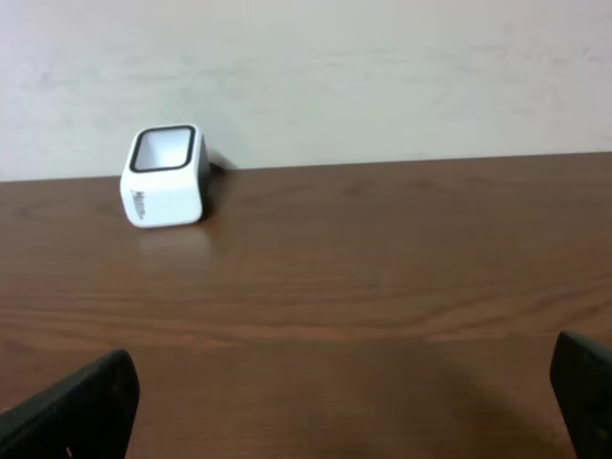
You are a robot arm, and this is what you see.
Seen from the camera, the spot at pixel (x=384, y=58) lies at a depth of 21.1 inches.
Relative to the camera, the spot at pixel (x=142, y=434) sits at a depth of 10.7 inches.
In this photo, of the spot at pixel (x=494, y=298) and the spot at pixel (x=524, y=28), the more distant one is the spot at pixel (x=524, y=28).
